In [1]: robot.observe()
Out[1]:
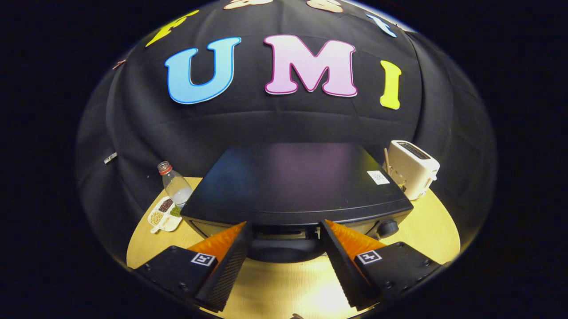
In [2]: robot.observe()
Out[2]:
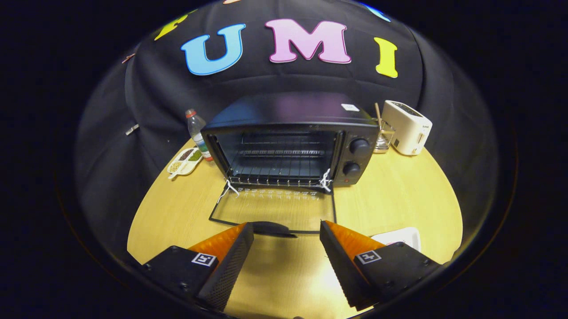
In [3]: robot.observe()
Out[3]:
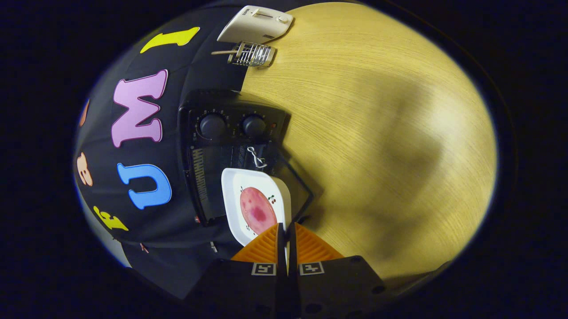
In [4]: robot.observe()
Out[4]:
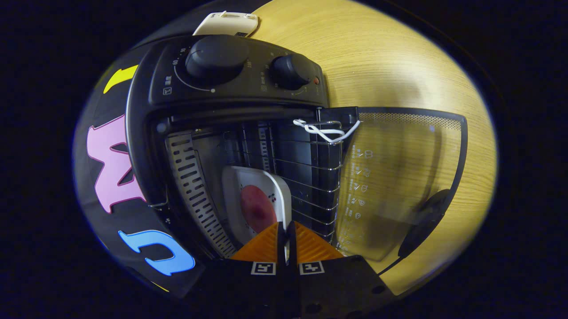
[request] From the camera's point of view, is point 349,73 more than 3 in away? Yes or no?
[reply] Yes.
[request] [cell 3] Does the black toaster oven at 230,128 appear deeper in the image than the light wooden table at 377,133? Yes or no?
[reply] Yes.
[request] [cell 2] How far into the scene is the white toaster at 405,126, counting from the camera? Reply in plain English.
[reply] Depth: 14.2 in.
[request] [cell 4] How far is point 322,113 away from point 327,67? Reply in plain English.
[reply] Looks like 3.1 in.
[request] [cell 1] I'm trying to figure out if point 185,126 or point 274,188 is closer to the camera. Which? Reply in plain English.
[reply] It's point 274,188.
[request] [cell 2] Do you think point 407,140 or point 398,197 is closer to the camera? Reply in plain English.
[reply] It's point 398,197.
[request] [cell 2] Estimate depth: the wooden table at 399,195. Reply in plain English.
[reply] The depth is 11.7 in.
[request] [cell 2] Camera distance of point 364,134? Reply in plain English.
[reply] It's roughly 8.4 in from the lens.
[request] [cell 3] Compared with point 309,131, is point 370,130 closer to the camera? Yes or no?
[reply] Yes.
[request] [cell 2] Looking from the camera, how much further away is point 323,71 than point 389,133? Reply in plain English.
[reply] The gap is 3.4 in.
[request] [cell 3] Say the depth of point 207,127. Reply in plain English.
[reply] Approximately 6.5 in.
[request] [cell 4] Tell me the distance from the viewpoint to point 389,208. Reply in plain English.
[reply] 5.3 in.
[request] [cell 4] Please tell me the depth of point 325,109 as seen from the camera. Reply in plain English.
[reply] Close to 5.5 in.
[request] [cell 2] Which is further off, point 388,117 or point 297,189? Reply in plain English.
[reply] Point 388,117 is more distant.
